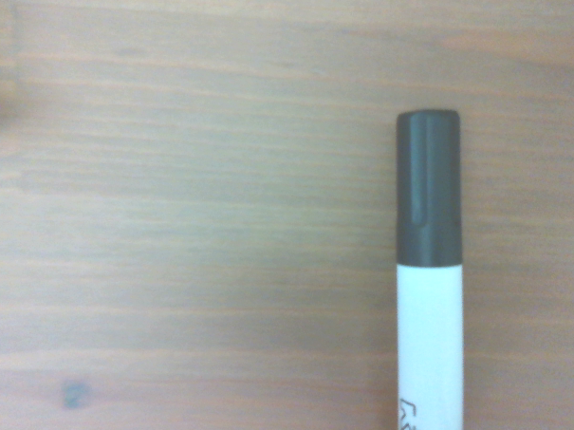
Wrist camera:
Query: Depth estimate for the can at column 341, row 185, please. A rough figure will do.
Result: can not visible
Query: What's the range from the camera to the point at column 302, row 327? A rough figure will do.
Result: 6 inches
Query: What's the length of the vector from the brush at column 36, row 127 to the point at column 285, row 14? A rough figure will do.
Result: not visible
Query: If you measured straight from the point at column 27, row 338 to the point at column 337, row 279 with a ruler, what would you get? A rough figure will do.
Result: 4 inches
